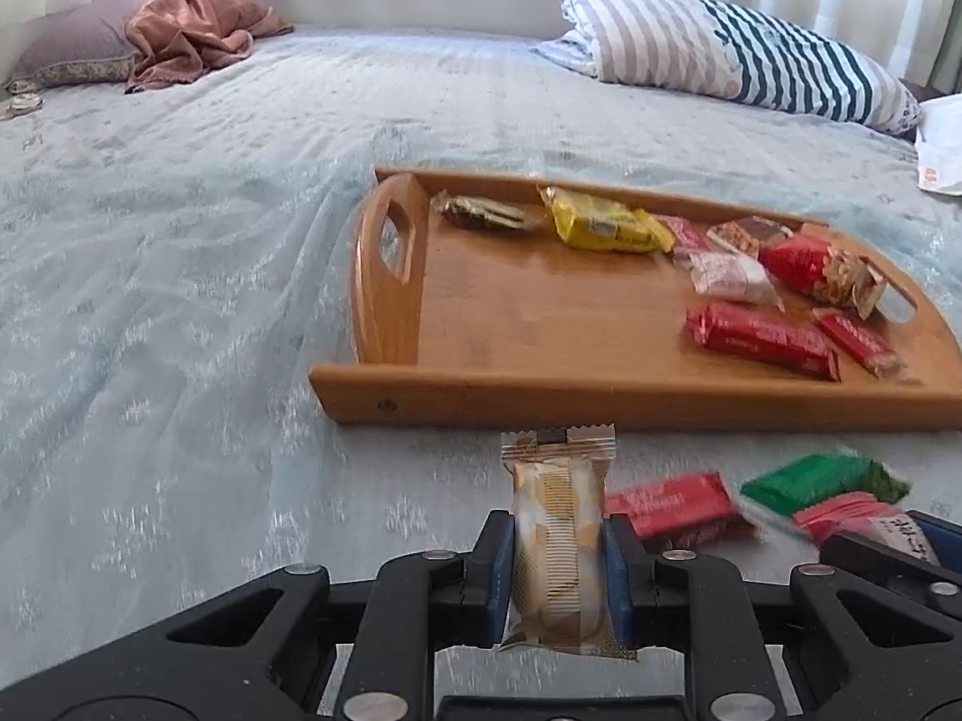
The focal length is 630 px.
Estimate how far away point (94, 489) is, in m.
0.181
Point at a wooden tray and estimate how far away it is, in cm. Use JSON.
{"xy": [534, 343], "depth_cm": 30.0}
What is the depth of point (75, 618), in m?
0.141
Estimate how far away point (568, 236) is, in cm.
37.9
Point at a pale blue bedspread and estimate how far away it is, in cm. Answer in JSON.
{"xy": [148, 318], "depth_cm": 26.3}
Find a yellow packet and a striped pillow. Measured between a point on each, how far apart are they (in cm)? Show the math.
Yellow packet: at (605, 221), depth ≈ 38.9 cm
Striped pillow: at (744, 54), depth ≈ 114.3 cm
Gap in the image plane ≈ 66.7 cm
Depth gap = 114.3 - 38.9 = 75.4 cm
Distance = √(gap in the image plane² + depth gap²) = √(66.7² + 75.4²) = 100.7 cm
